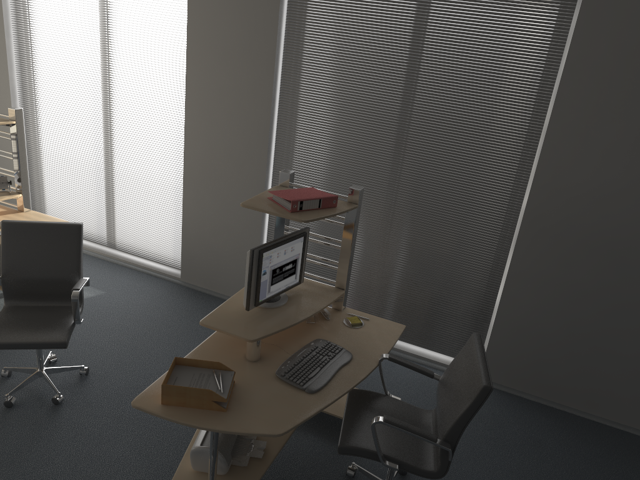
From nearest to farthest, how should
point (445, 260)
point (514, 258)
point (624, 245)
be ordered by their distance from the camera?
point (624, 245) < point (514, 258) < point (445, 260)

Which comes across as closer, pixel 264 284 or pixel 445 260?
pixel 264 284

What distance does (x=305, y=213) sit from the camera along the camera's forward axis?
10.1 feet

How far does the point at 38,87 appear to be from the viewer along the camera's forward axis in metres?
5.26

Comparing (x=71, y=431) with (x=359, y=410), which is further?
(x=71, y=431)

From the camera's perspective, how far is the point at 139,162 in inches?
200

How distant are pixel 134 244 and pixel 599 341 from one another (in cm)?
411

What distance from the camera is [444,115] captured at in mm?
3890

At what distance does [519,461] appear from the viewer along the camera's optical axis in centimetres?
358

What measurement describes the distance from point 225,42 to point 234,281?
2025 mm

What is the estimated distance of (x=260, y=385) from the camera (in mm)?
2822

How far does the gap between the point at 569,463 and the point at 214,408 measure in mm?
2446

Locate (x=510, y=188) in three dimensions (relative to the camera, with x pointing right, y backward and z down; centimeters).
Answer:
(133, -388, -36)

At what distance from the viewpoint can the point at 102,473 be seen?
10.2 feet

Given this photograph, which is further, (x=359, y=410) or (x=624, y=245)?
(x=624, y=245)

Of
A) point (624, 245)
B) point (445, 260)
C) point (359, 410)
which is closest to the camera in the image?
point (359, 410)

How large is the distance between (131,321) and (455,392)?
2847mm

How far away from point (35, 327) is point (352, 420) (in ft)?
6.55

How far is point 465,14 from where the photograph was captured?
364 centimetres

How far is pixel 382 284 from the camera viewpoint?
4501 mm

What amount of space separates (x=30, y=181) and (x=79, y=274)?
2.59m

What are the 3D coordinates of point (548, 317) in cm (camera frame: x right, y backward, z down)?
(164, -398, 56)

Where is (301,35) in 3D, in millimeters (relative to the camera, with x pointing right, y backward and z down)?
(-137, -4113, -1519)
